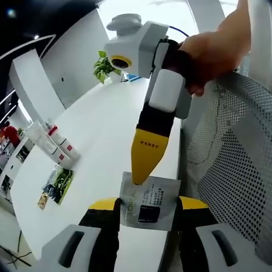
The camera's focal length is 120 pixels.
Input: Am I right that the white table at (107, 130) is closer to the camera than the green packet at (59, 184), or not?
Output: no
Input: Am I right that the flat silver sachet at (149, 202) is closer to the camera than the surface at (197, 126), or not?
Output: yes
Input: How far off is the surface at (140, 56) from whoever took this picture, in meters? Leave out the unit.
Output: 0.110
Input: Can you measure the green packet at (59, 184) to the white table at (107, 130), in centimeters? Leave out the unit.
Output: 24.2
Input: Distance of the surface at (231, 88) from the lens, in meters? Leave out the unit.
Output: 0.124
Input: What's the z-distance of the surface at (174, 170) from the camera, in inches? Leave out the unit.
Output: 8.1
